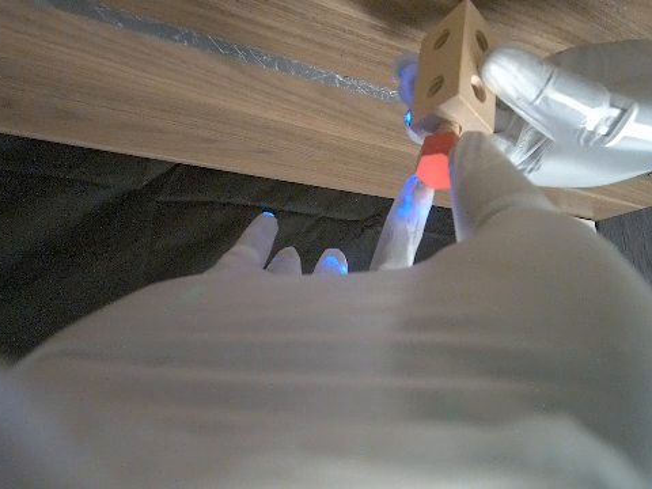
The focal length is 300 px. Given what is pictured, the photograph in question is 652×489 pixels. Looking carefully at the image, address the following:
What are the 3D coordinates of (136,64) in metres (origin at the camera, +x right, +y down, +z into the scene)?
(-0.193, -0.170, 0.328)

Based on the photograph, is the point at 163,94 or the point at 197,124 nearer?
the point at 163,94

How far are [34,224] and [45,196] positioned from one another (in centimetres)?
4.0

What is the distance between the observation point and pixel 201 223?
1.688ft

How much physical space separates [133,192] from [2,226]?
0.519 ft

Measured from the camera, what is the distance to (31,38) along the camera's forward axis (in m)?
0.302

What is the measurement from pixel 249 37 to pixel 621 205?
2.865ft

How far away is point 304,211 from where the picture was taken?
0.577 meters

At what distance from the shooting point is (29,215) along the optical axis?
1.475 feet

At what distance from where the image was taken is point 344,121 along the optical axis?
1.336 feet

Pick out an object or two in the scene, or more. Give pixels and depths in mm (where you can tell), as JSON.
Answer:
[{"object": "block", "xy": [454, 68], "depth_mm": 158}, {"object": "red screw", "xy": [431, 165]}]

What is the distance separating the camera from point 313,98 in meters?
0.367

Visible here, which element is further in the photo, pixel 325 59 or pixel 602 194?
pixel 602 194

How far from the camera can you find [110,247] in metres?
0.473

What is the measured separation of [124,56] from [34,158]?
261 mm

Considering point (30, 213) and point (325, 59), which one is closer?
point (325, 59)

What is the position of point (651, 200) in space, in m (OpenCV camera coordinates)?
(0.744, -0.093, 0.649)

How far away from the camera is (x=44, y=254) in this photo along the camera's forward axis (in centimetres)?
44.7
